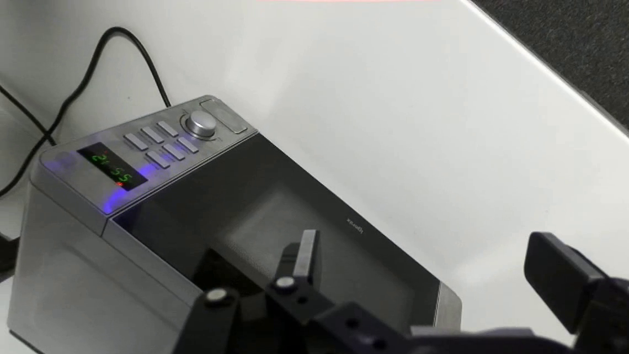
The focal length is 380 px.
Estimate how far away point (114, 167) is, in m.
0.338
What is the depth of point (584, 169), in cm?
42.3
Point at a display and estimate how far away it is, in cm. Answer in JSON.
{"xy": [99, 155], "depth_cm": 33.7}
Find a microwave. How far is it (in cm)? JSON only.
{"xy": [172, 202], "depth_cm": 35.2}
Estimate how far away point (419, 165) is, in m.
0.478
